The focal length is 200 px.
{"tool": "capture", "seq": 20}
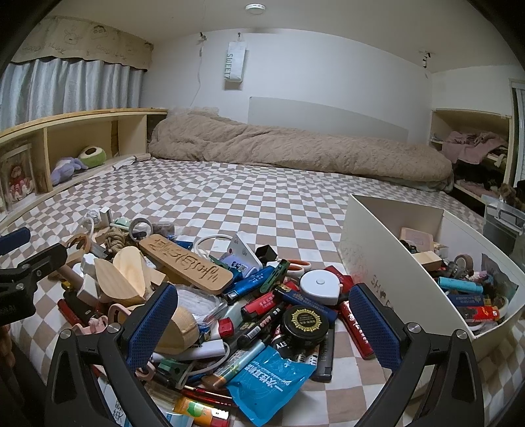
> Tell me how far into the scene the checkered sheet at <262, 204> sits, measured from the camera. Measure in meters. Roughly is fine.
0.55 m.
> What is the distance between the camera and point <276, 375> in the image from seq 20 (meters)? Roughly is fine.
0.13 m.
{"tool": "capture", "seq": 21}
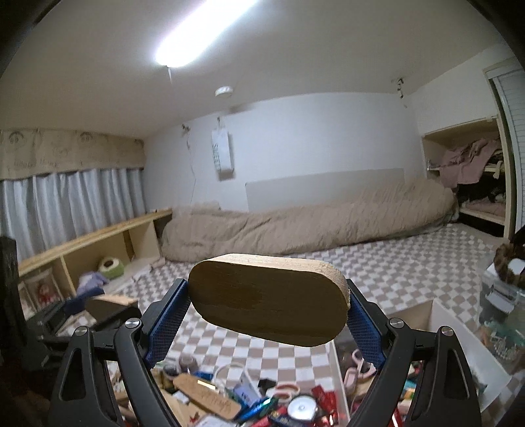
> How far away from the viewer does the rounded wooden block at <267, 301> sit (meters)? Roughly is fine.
0.09 m.
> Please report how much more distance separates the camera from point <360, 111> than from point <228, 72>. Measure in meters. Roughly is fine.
0.35 m.
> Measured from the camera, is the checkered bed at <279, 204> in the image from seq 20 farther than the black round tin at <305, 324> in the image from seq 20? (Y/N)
Y.
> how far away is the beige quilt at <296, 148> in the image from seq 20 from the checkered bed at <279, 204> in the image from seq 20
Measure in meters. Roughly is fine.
0.56 m.
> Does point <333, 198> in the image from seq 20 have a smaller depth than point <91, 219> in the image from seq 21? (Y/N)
Y.
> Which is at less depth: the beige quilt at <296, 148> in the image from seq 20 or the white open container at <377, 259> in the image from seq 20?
The white open container.
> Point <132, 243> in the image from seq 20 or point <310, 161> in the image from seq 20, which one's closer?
Point <132, 243> in the image from seq 20.
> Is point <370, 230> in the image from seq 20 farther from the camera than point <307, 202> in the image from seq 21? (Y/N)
N.
